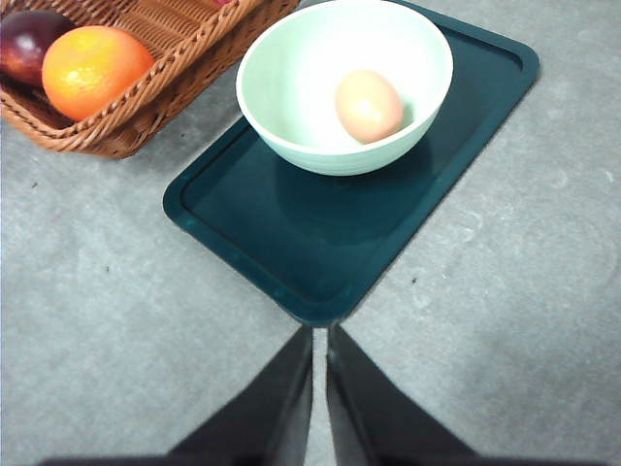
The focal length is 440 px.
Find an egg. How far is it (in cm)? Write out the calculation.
Pixel: (368, 105)
Opposite edges: (338, 119), (395, 91)
Size in pixels = √((395 − 338)² + (119 − 91)²) = 64 px
Real size ≈ 4.2 cm
Depth = focal length × real size ÷ size in pixels = 440 × 4.2 ÷ 64 = 28.9 cm
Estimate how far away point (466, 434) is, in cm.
22.6
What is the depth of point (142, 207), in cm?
32.2
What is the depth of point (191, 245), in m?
0.301
